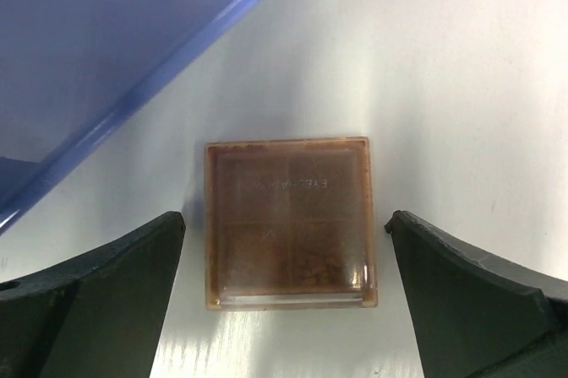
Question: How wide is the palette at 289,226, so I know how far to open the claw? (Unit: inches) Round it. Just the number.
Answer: 3

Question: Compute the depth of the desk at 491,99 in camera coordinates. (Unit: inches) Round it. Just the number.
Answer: 6

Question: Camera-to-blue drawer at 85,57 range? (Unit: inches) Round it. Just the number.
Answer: 7

